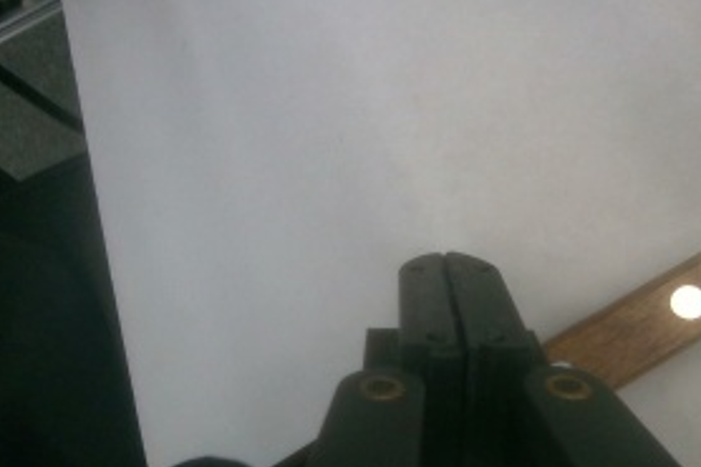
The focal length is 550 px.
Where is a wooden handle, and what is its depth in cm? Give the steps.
Pixel: (624, 342)
Opposite edges: (630, 293), (666, 356)
Span in pixels = sqrt((666 - 630)^2 + (356 - 293)^2) = 73 px
Real span ≈ 1.4 cm
Distance from the camera = focal length * real span / span in pixels = 550 * 1.4 / 73 = 10.5 cm
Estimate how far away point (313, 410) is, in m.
0.121
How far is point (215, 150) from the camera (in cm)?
14.5
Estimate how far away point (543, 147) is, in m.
0.127
